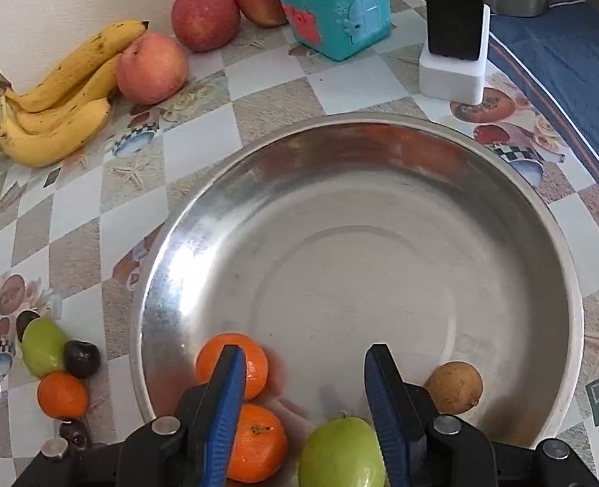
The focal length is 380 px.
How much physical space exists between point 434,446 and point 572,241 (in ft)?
0.601

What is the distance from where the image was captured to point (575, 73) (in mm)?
238

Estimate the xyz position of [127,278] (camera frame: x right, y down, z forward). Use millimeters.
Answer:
(-125, 25, 253)

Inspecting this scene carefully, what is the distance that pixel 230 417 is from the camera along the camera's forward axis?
8.9 cm

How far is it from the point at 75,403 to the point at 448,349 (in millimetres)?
230

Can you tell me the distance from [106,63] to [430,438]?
17.14 inches

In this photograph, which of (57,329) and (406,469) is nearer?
(406,469)

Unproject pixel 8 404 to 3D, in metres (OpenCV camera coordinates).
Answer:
(-0.257, 0.138, 0.234)

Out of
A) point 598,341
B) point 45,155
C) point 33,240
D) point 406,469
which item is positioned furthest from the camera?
point 45,155

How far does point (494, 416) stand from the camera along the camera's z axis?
0.504 feet

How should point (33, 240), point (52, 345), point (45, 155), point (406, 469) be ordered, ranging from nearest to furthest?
point (406, 469)
point (52, 345)
point (33, 240)
point (45, 155)

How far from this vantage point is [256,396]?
194mm

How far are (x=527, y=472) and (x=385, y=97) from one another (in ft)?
0.873

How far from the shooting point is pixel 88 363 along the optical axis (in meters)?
0.216

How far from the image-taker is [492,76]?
255 mm

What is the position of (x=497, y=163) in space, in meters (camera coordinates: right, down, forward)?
(0.108, -0.045, 0.183)

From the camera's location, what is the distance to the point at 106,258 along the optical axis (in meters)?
0.266

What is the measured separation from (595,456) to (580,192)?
0.163 metres

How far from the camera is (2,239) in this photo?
325mm

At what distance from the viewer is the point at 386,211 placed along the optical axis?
0.223 m

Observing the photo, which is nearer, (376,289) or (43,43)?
(376,289)

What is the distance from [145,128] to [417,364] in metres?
0.305

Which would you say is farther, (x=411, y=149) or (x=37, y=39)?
(x=37, y=39)
